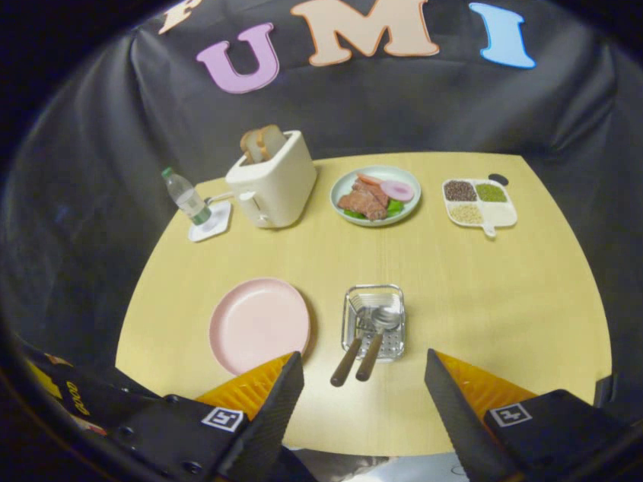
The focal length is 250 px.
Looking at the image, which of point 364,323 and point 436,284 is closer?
point 364,323

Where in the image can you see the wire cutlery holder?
(374, 321)

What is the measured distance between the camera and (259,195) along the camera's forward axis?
50.1 centimetres

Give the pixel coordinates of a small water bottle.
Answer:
[186, 195]

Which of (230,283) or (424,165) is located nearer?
(230,283)

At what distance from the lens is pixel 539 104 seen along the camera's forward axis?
0.38m

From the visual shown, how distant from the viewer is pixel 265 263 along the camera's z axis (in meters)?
0.54

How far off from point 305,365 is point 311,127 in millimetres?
750

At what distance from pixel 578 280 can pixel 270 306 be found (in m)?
0.61

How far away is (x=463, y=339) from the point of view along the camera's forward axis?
12.13 inches

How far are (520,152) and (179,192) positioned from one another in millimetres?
991

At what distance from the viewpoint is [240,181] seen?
481mm

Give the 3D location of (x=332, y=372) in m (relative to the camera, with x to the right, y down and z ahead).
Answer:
(0.009, 0.234, 0.341)

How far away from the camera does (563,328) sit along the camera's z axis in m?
0.24

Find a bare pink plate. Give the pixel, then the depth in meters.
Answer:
(259,325), 0.433 meters

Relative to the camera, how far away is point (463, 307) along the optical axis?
342 millimetres

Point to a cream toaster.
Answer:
[274,180]

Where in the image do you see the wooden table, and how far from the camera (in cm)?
(484,311), 32.4 cm

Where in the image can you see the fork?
(348, 355)

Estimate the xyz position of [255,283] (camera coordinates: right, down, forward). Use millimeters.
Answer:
(-133, 94, 474)

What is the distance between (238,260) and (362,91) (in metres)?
0.62

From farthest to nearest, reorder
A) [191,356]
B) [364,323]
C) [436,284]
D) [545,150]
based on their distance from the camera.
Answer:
[545,150] > [191,356] > [436,284] > [364,323]

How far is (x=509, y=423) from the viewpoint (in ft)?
0.13
